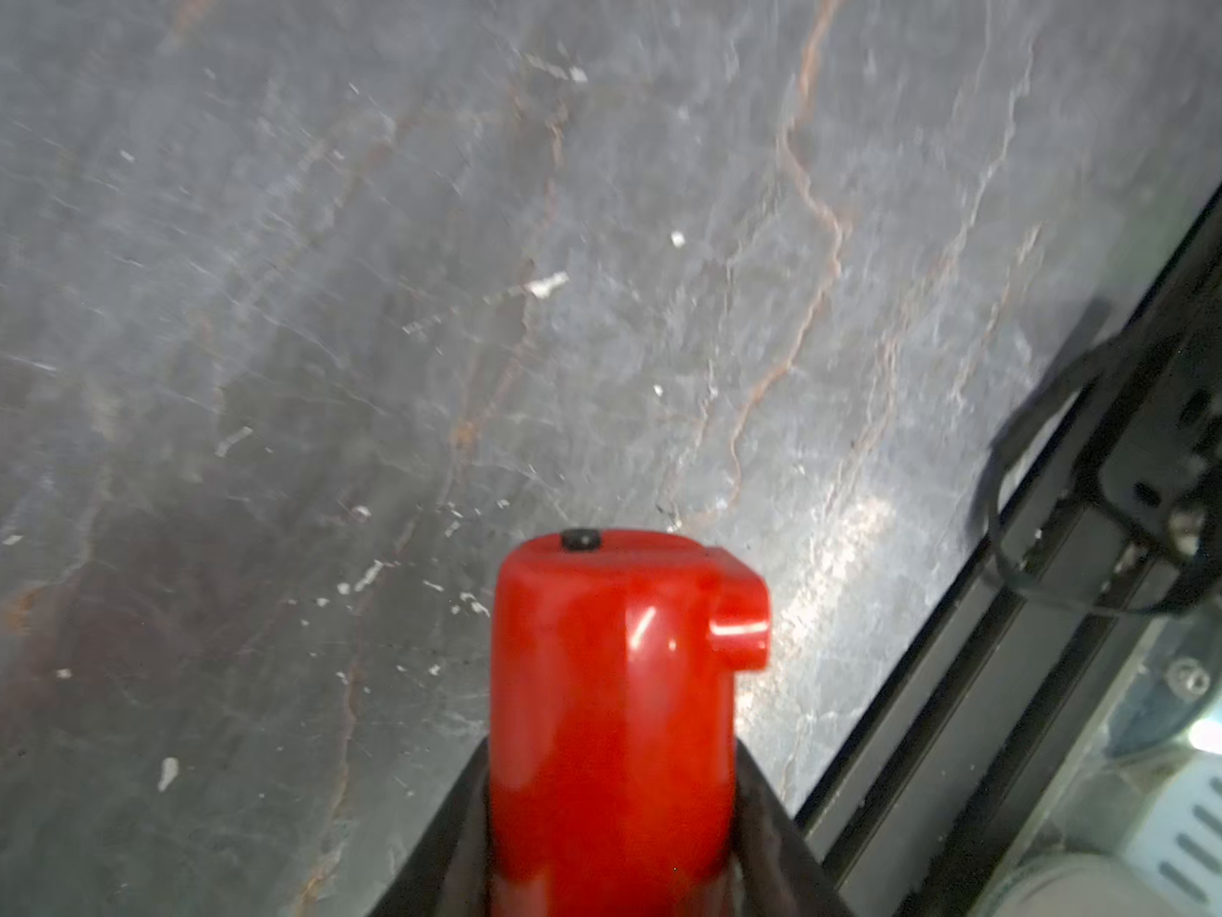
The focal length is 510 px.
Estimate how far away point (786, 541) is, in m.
0.194
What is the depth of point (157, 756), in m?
0.190
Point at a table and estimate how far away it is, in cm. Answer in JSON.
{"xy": [203, 318], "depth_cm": 20.5}
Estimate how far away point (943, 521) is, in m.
0.193
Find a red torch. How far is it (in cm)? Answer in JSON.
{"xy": [615, 675], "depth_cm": 6.5}
